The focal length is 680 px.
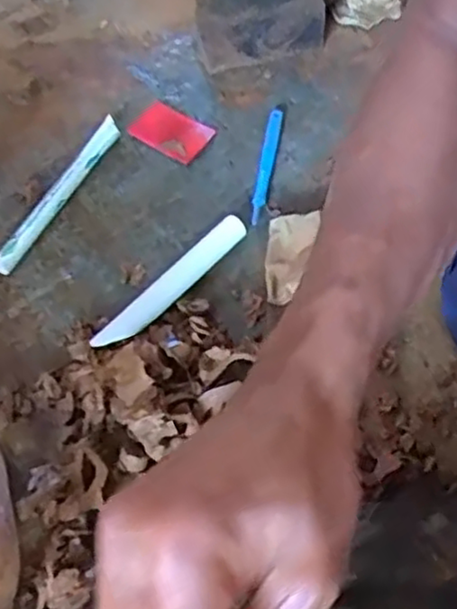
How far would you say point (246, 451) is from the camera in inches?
9.59

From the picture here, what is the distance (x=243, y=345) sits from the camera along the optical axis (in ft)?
1.59

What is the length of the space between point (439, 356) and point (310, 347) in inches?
9.81

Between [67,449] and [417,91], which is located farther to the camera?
[67,449]

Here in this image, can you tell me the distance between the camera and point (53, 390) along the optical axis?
500 mm

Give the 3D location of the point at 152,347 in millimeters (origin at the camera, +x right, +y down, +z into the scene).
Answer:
(-54, 31, 496)

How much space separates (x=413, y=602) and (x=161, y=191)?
0.39 metres

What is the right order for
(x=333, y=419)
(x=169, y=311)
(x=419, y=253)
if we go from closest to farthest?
(x=333, y=419)
(x=419, y=253)
(x=169, y=311)

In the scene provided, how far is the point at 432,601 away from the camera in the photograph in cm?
34.0

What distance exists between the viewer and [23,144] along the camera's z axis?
25.06 inches

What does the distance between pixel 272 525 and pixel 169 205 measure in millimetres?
405

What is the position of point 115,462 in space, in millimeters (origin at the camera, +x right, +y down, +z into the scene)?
(-77, 108, 477)

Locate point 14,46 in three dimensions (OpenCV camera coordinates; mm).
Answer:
(-219, -266, 706)

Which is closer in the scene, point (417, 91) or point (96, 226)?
point (417, 91)

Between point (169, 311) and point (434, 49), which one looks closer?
point (434, 49)

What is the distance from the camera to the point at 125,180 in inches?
23.98

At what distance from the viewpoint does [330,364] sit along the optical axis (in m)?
0.27

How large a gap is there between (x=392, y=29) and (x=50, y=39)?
0.35 metres

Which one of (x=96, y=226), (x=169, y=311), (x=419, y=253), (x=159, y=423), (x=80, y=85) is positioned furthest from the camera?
(x=80, y=85)

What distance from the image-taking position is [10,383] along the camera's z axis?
20.68 inches

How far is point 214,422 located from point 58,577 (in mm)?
211

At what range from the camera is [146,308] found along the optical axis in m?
0.52

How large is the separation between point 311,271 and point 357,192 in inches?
1.88
